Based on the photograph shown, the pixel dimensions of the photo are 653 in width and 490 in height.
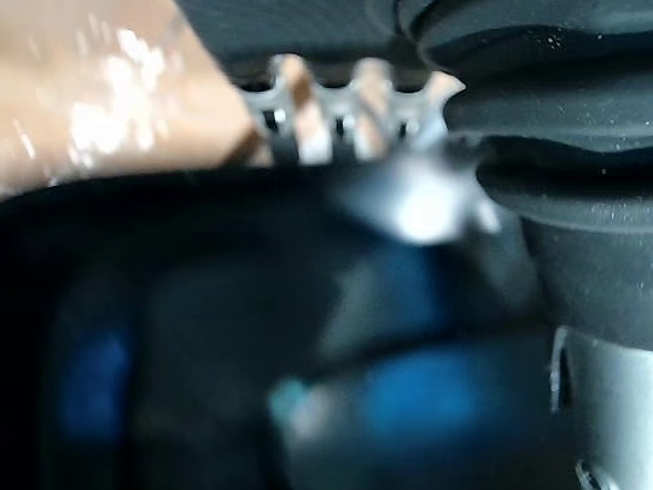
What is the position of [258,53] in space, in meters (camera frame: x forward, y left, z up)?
(0.087, 0.016, 0.045)

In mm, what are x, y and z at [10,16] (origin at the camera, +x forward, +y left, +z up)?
(162, 132, 96)

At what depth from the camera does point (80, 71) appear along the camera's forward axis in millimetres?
194

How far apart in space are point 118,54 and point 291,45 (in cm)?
15.5

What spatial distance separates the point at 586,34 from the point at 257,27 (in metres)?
0.062

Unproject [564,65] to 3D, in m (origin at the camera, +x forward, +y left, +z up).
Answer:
(0.046, -0.031, 0.024)

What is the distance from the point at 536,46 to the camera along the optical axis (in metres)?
0.048

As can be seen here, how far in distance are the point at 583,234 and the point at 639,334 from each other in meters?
0.021

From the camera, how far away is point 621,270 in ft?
0.187

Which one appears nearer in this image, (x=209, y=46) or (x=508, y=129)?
(x=508, y=129)

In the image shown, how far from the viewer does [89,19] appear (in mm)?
176

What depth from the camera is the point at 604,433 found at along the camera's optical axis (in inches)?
2.78

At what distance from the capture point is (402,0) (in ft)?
0.202

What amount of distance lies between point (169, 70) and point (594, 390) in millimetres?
234

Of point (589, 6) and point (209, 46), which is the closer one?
point (589, 6)

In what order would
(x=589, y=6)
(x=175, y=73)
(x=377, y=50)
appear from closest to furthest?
(x=589, y=6)
(x=377, y=50)
(x=175, y=73)

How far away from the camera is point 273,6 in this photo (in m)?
0.073

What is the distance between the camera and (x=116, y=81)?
0.204m

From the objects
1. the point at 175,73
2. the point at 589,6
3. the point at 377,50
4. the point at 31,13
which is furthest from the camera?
the point at 175,73

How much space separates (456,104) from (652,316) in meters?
0.049

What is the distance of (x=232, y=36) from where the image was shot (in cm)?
8.2

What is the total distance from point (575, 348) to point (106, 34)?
0.747ft
